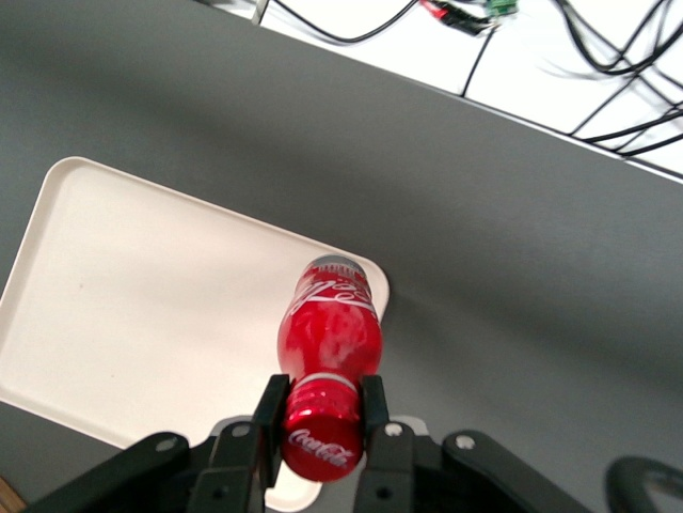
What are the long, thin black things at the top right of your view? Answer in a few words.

Black cables

How far away from the viewer does the coke bottle at (x=328, y=342) sit?

168 millimeters.

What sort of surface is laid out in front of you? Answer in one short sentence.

It is a plain, dark grey surface.

Camera-to-pixel (x=348, y=410) range?

Roughly 125 millimeters.

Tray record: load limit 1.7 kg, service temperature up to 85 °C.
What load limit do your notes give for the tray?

1.7 kg

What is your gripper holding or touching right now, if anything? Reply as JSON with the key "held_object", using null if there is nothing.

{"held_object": "red Coca-Cola bottle"}

